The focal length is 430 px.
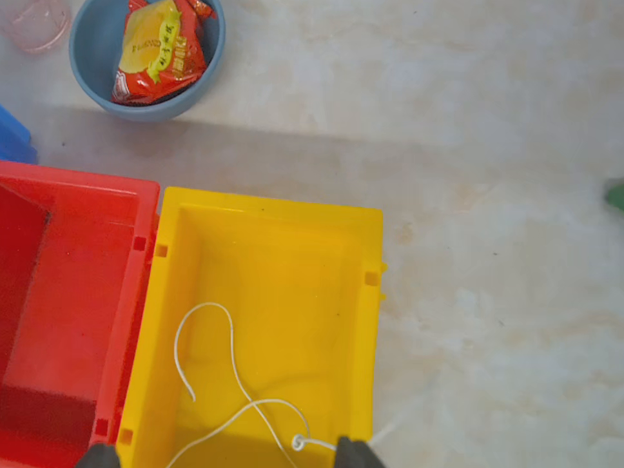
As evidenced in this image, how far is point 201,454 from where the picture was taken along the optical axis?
0.275 meters

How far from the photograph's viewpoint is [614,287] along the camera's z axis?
0.320 meters

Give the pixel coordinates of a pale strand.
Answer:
(278, 401)

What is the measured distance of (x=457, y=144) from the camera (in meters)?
0.333

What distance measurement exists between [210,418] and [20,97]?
0.918 feet

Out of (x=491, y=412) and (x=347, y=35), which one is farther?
(x=347, y=35)

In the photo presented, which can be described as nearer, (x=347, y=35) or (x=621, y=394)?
(x=621, y=394)

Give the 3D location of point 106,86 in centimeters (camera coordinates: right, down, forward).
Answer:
(-15.6, -10.4, 29.9)

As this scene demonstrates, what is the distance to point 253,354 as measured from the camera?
28.9 centimetres

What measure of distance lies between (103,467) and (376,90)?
0.308m

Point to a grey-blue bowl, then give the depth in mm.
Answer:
(87,60), 292 mm

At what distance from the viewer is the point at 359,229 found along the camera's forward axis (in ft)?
0.774

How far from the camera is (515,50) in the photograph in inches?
13.89

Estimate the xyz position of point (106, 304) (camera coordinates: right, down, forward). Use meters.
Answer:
(-0.145, 0.047, 0.286)

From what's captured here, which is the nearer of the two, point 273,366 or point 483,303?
point 273,366

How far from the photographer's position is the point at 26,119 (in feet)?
1.022

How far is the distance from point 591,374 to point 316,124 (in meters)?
0.226

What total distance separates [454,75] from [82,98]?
0.292 meters

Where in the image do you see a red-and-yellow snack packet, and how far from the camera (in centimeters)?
(160, 49), 28.3 centimeters

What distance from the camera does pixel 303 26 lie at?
13.64 inches
